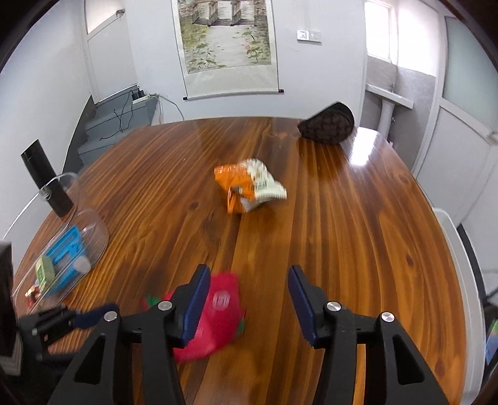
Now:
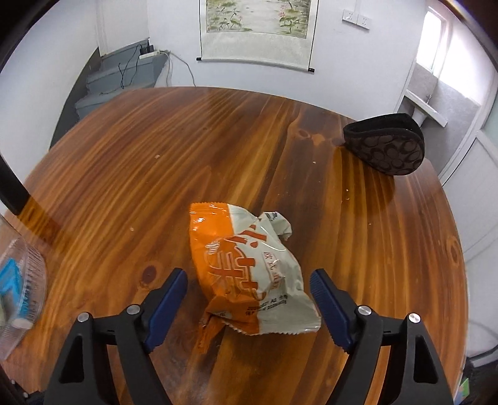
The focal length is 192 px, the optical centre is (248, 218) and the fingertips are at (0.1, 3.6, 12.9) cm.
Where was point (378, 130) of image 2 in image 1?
[315, 116]
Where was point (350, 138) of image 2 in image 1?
[301, 128]
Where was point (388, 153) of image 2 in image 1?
[324, 128]
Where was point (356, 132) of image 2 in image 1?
[303, 122]
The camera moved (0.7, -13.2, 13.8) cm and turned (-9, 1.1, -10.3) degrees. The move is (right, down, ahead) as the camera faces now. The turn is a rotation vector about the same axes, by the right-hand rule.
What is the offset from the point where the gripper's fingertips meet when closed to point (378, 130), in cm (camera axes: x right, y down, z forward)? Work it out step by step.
Match in image 1: (315, 116)
Lens distortion: too large to triangulate
Depth by eye ≈ 19.0 cm
Right of the camera ≈ 17.2 cm
Down from the camera ≈ -11.6 cm
From the fingertips = (right, down, depth) − fingertips = (17.2, -11.6, 19.0) − (0.1, 3.6, 12.9) = (17.1, -15.2, 6.1) cm
Between the fingers? no
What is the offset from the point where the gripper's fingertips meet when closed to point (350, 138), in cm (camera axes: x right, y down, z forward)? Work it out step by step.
Match in image 1: (301, 128)
Lens distortion: noticeable, but triangulation still works here
Without the rotation = (301, 128) rotated by (9, -1.1, 10.3) degrees = (321, 101)
Parallax in y = 101 − 138 = -37 px
Pixels from centre = 101 − 218 = -117 px
Depth = (focal length × move down − pixels from centre × move ahead) / parallax = (192 × (-13.2) − (-117) × 13.8) / (-37) = (-2534.4 − (-1614.6)) / (-37) = -919.8 / (-37) = 24.9 cm
Right of the camera ≈ 15.9 cm
Down from the camera ≈ -12.4 cm
From the fingertips = (right, down, depth) − fingertips = (15.9, -12.4, 24.9) − (0.1, 3.6, 12.9) = (15.8, -16.0, 12.0) cm
Between the fingers? no
